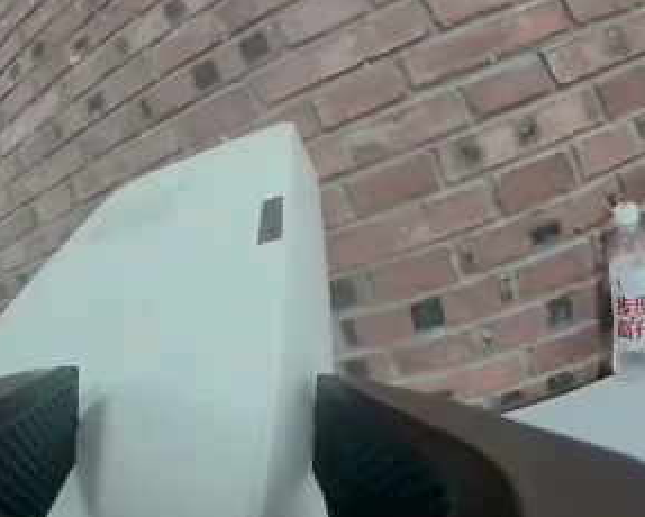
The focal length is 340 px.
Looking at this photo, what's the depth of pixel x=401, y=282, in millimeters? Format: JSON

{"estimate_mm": 469}

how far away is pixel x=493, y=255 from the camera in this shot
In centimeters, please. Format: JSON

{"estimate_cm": 45.1}

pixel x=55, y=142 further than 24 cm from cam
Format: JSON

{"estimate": true}

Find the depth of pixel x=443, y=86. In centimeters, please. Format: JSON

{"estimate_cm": 40.1}

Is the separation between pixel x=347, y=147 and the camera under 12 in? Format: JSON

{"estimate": false}

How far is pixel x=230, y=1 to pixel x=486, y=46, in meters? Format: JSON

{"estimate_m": 0.339}

